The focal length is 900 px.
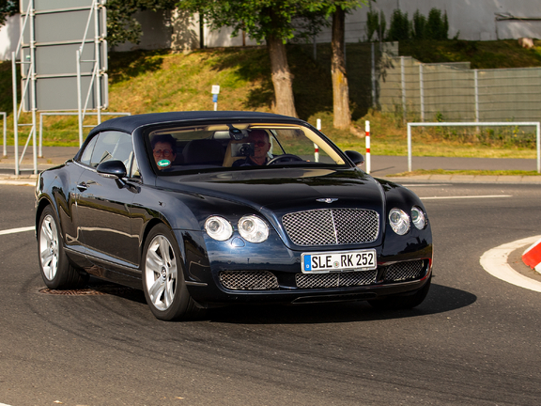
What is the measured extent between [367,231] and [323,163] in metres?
1.39

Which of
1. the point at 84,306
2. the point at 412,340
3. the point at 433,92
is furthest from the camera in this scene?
the point at 433,92

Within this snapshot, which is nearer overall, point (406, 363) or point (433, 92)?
point (406, 363)

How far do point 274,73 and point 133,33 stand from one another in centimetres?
1219

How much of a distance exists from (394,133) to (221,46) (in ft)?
44.9

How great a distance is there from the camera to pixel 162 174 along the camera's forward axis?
682 centimetres

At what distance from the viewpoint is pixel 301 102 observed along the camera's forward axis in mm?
36861

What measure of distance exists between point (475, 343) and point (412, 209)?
118 cm

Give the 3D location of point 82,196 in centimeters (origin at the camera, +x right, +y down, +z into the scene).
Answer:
(-159, -5, 756)

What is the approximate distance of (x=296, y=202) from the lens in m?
6.01

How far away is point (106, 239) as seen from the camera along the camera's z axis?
282 inches

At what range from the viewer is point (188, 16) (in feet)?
150

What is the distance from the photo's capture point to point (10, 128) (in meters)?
39.6

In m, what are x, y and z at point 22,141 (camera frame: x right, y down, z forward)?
(-9.83, -2.44, 35.45)

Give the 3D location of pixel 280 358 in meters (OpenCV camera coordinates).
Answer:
(0.06, 0.91, 5.24)

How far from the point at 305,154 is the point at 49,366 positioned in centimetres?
316

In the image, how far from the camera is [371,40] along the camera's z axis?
4240 cm

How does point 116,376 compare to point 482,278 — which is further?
point 482,278

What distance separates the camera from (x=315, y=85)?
38.1 m

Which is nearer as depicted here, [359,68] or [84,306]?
[84,306]

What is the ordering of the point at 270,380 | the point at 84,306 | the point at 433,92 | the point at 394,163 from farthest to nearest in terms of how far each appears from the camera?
the point at 433,92
the point at 394,163
the point at 84,306
the point at 270,380

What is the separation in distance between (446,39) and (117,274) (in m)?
38.9

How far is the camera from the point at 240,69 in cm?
4080
